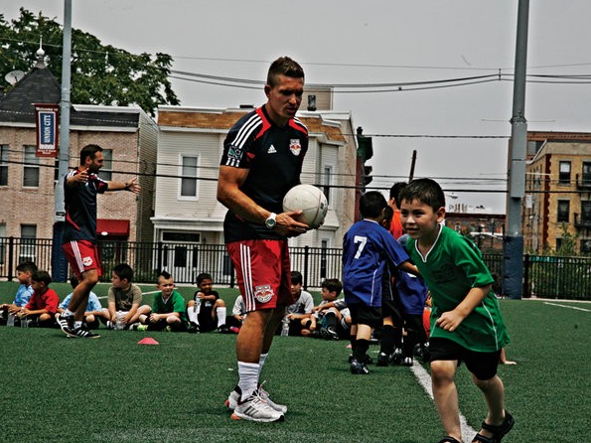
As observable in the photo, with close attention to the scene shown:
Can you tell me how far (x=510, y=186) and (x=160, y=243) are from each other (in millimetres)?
11299

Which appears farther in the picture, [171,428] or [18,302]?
[18,302]

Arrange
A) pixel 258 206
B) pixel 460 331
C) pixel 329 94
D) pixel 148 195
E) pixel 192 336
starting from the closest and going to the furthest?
1. pixel 460 331
2. pixel 258 206
3. pixel 192 336
4. pixel 148 195
5. pixel 329 94

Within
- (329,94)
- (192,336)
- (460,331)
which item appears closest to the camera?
(460,331)

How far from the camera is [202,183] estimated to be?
41.7m

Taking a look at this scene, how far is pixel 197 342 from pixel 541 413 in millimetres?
5336

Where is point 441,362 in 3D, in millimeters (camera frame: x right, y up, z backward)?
(739, -712, -4520)

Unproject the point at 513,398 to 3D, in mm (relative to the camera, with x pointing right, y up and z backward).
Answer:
(1600, -1304, -6558)

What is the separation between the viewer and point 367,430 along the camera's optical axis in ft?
16.4

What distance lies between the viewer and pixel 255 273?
5485mm

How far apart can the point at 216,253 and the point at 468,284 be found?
3266cm

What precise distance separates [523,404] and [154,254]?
94.5ft

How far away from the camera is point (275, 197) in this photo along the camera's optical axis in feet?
18.6

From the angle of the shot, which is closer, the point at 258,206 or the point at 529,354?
the point at 258,206

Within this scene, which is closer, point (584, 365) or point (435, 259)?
point (435, 259)

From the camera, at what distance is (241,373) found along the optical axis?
5423 millimetres

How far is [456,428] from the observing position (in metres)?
4.47

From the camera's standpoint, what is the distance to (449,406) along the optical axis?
176 inches

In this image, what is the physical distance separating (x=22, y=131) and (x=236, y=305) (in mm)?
31092

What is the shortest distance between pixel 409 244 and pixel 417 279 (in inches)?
164

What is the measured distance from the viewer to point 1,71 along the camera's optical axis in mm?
52549

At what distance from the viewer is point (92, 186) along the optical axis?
388 inches

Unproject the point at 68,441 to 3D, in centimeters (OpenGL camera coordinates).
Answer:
(-113, -110, -448)
